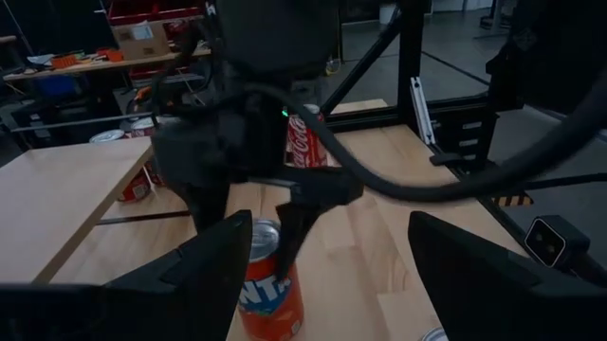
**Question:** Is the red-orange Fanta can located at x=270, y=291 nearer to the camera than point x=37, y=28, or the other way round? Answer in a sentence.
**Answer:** The red-orange Fanta can located at x=270, y=291 is nearer.

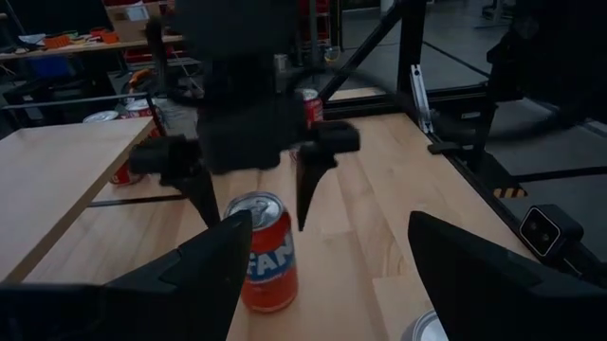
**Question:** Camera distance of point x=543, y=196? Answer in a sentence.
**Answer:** I'd estimate 66.6 inches.

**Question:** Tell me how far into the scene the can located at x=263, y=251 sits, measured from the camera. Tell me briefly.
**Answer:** 10.4 inches or so.

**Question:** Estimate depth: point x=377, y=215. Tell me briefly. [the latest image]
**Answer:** About 17.0 inches from the camera.

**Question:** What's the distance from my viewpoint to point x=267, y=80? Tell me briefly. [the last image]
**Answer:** 8.4 inches from the camera.

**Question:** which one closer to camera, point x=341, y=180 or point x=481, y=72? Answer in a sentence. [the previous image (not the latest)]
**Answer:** Pretty sure it's point x=341, y=180.

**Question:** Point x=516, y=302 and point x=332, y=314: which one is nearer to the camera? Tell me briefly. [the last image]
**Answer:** Point x=516, y=302, I think.

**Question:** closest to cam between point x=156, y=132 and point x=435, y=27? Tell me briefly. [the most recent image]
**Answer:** Looks like point x=156, y=132.

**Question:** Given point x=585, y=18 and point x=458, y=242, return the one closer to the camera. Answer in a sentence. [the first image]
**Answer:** Point x=458, y=242 is the nearer one.

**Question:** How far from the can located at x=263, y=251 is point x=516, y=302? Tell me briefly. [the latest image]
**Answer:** roughly 8.8 inches

